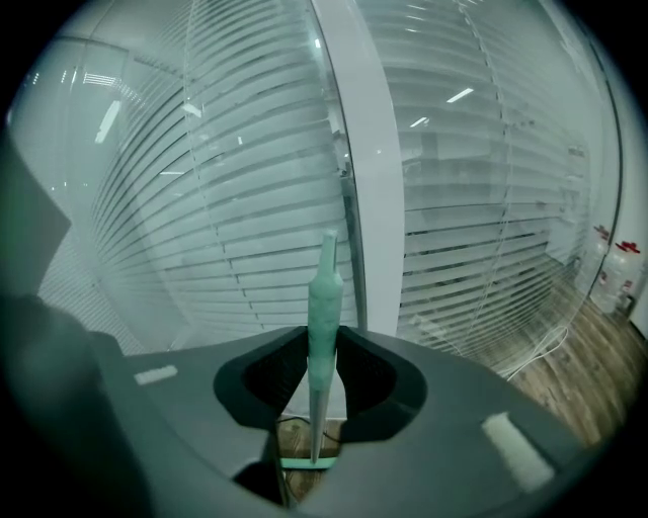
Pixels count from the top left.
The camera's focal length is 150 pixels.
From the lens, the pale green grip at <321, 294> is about 9cm away.
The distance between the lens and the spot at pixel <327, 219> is 15cm.
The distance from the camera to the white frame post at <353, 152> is 9cm.
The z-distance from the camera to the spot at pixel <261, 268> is 18cm.
